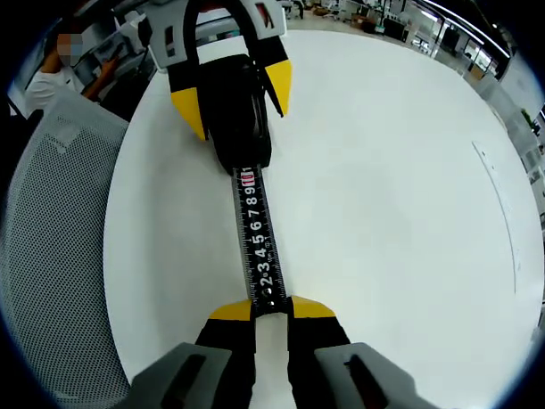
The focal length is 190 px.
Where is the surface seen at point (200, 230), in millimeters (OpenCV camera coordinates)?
(-59, 21, 146)

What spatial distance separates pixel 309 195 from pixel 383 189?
71mm

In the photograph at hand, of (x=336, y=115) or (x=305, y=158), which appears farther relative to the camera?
(x=336, y=115)

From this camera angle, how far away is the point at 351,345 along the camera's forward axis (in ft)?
0.17

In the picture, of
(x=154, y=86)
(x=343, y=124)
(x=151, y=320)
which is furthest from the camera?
(x=154, y=86)

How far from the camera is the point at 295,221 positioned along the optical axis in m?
0.14

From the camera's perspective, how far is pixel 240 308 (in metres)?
0.09

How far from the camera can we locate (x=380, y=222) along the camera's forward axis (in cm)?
14.0

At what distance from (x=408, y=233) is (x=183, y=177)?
215 mm

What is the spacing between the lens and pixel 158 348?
0.10 meters

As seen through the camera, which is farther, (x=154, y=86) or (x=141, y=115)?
(x=154, y=86)

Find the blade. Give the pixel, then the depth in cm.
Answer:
(255, 233), 13.1 cm

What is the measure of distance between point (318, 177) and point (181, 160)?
13.6 cm

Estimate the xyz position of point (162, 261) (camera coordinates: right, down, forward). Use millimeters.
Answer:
(-94, 48, 136)

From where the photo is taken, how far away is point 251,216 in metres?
0.14

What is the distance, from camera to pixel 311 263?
0.13 metres

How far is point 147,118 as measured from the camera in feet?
0.70

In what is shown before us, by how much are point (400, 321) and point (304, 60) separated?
14.72 inches
